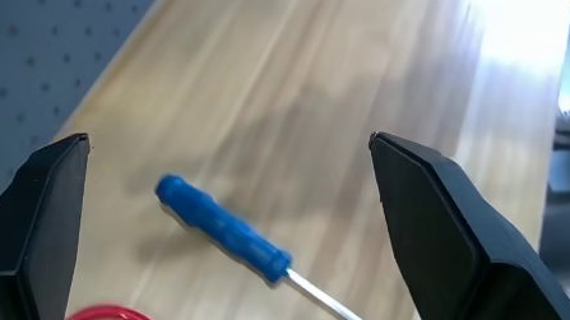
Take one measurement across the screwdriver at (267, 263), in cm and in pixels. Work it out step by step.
Real size ≈ 1.7 cm
Endpoints: (261, 273), (279, 248)
Size in the image = √((279 - 261)² + (273 - 248)²) = 31 px
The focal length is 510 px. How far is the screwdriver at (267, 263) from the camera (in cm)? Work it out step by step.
Depth = focal length × real size / size in the image = 510 × 1.7 / 31 = 28.0 cm
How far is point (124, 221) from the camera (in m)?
0.304
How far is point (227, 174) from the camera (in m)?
0.318
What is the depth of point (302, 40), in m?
0.374
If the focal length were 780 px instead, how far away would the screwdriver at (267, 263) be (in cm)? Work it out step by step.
Depth = focal length × real size / size in the image = 780 × 1.7 / 31 = 42.8 cm
